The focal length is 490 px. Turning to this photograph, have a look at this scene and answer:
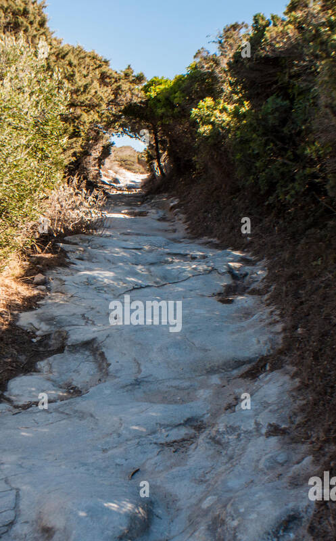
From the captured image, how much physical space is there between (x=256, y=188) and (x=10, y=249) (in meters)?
7.97

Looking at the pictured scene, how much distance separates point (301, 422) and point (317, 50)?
22.0ft

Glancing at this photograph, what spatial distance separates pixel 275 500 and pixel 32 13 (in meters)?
26.8

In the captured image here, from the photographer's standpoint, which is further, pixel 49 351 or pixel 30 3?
pixel 30 3

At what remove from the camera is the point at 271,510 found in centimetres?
479

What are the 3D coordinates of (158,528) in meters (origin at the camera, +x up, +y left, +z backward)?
(-2.96, 0.10, -5.28)

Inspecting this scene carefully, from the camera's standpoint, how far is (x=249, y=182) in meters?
15.8

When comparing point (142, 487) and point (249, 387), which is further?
point (249, 387)

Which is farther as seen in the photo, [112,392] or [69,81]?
[69,81]

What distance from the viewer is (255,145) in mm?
14685

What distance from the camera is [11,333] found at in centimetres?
1053

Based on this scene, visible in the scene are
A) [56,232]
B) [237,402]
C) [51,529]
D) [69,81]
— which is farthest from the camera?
[69,81]

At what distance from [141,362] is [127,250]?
26.4 ft

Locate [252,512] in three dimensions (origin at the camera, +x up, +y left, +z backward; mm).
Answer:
(-2515, -887, -4845)

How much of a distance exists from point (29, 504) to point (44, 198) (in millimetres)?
11634

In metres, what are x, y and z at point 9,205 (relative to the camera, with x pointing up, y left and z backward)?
(1.49, 3.79, -11.87)

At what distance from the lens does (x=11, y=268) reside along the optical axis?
43.0ft

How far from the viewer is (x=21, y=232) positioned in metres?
13.2

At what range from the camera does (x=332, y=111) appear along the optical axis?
26.0ft

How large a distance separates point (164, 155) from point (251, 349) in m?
27.4

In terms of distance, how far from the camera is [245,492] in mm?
5267

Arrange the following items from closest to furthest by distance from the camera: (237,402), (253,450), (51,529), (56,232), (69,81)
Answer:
(51,529) < (253,450) < (237,402) < (56,232) < (69,81)

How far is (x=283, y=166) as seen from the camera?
13819 mm
